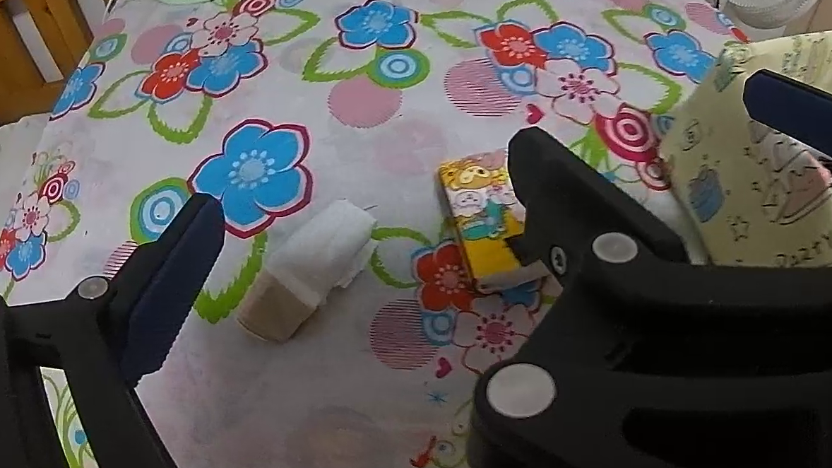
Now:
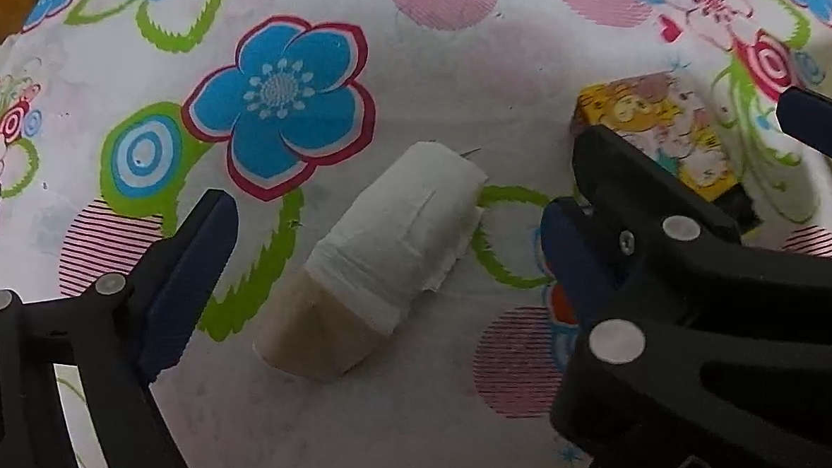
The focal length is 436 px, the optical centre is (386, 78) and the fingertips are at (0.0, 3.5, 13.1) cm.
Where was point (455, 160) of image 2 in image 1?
[356, 211]
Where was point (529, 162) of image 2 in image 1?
[410, 212]
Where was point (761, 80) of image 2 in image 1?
[614, 143]
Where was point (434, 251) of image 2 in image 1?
[343, 263]
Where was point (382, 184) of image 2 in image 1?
[311, 224]
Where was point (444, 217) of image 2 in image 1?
[347, 244]
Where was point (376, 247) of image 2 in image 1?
[305, 257]
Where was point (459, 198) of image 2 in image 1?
[357, 233]
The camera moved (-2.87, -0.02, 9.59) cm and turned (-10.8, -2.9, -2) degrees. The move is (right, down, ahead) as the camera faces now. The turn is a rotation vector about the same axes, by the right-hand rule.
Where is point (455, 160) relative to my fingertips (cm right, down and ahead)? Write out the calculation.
In image 1: (356, 211)
Lens distortion: small
Without the rotation = (356, 211) rotated by (10.8, 2.9, 2) degrees = (376, 124)
Shift in x = 376 - 455 = -79 px
Pixels from centre = 376 - 386 = -10 px
Depth = (focal length × move right - pixels from centre × move ahead) / shift = (436 × (-2.87) - (-10) × 9.59) / (-79) = (-1251.32 - (-95.9)) / (-79) = -1155.42 / (-79) = 14.6 cm
Right of the camera = (x - centre x) × depth / focal length = (455 - 386) × 14.6 / 436 = 2.3 cm
Down from the camera = (y - centre y) × depth / focal length = (160 - 78) × 14.6 / 436 = 2.7 cm
From the fingertips = (right, down, depth) - fingertips = (2.3, 2.7, 14.6) - (0.0, 3.5, 13.1) = (2.3, -0.8, 1.5) cm
Would the fingertips close on that exact spot? no
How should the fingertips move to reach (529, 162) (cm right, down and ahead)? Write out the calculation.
In image 1: (410, 212)
Lens distortion: small
Without the rotation = (410, 212) rotated by (10.8, 2.9, 2) degrees = (428, 127)
Shift in x = 428 - 529 = -101 px
Pixels from centre = 428 - 386 = 42 px
Depth = (focal length × move right - pixels from centre × move ahead) / shift = (436 × (-2.87) - 42 × 9.59) / (-101) = (-1251.32 - 402.78) / (-101) = -1654.1 / (-101) = 16.4 cm
Right of the camera ≈ 5.6 cm
Down from the camera ≈ 3.3 cm
From the fingertips = (right, down, depth) - fingertips = (5.6, 3.3, 16.4) - (0.0, 3.5, 13.1) = (5.6, -0.2, 3.3) cm
Would the fingertips close on that exact spot? no
